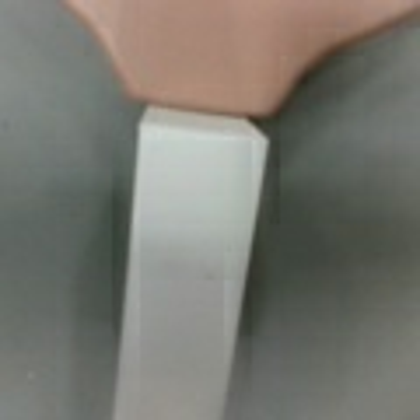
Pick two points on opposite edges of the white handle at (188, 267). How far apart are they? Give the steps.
Physical span ≈ 1.9 cm
Opposite edges: (130, 263), (242, 272)
Apparent span = √((242 - 130)² + (272 - 263)²) = 112 px
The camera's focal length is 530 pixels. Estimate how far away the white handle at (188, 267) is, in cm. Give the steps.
Distance from the camera = focal length × physical span / apparent span = 530 × 1.9 / 112 = 9.0 cm
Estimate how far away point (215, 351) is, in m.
0.10
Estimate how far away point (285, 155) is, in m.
0.13
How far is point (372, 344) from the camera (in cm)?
14.4
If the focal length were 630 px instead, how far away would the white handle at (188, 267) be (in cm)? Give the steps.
Distance from the camera = focal length × physical span / apparent span = 630 × 1.9 / 112 = 10.7 cm
